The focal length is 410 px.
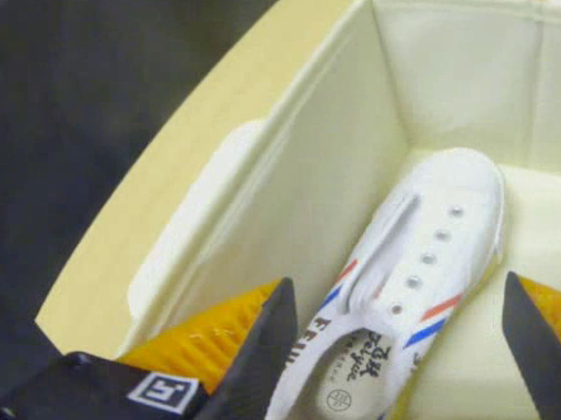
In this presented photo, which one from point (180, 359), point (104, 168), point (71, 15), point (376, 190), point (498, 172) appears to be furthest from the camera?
point (104, 168)

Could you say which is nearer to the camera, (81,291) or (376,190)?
(376,190)

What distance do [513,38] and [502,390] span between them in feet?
0.788

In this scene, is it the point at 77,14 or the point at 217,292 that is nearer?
the point at 217,292

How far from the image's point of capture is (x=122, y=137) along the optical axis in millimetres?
667

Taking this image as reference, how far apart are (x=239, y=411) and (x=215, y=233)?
0.307ft

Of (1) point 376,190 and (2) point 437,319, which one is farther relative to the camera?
(1) point 376,190

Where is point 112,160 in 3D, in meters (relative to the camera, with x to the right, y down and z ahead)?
(-0.297, -0.082, 0.679)

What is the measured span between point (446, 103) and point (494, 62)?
0.057 m

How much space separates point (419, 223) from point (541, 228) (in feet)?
0.301

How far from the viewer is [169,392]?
85mm

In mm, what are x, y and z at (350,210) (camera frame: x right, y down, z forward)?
(43, 1, 258)

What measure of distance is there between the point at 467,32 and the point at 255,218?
154 millimetres

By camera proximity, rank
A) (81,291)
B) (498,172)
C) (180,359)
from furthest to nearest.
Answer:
(81,291)
(498,172)
(180,359)

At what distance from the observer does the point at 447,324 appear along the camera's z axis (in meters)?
0.246

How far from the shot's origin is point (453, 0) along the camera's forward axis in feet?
0.558

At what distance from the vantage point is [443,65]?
8.37 inches

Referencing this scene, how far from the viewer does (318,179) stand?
0.222m

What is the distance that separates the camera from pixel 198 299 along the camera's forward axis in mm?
173

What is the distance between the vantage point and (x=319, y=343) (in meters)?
0.223

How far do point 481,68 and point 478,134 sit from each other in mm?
70

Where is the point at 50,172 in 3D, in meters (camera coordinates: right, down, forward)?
(-0.388, -0.044, 0.612)

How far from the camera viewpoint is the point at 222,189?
17.7 centimetres
